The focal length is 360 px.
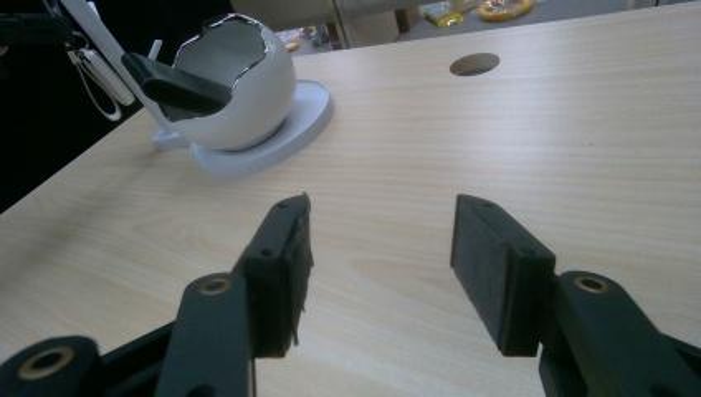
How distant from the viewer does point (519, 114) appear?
292 mm

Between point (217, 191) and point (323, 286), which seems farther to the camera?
point (217, 191)

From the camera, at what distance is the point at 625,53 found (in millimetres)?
308

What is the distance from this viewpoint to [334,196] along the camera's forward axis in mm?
288

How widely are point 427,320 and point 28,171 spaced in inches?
38.93

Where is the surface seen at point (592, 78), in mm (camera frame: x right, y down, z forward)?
(202, -100, 297)

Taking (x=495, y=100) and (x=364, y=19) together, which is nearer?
(x=495, y=100)

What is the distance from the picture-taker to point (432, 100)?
348mm

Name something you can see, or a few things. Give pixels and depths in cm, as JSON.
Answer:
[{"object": "white egg-shaped bowl", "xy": [248, 91], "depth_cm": 30.3}]

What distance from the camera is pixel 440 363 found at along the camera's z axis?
174 millimetres

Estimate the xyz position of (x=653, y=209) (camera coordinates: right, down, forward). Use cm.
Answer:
(16.9, 0.6, 19.8)

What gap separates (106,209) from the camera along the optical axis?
38.6cm

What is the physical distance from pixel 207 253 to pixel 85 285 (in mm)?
117

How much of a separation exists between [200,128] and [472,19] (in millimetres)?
2206

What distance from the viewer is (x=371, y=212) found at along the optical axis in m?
0.263

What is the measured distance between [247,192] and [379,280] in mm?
166

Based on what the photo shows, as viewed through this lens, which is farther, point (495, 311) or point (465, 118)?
point (465, 118)

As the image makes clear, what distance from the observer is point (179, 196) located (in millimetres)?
360
